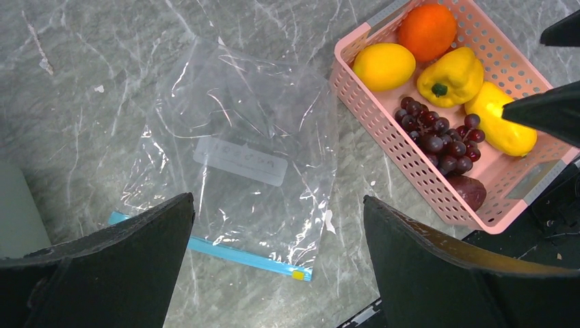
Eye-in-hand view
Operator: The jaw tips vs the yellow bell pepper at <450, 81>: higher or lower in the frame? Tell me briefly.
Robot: The jaw tips are lower in the frame.
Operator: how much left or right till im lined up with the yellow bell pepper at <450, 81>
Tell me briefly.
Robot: About 21.9 centimeters to the right.
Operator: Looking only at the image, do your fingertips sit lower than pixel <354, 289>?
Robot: No.
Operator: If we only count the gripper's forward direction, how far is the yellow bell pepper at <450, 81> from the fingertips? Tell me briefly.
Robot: 25.7 centimeters from the fingertips.
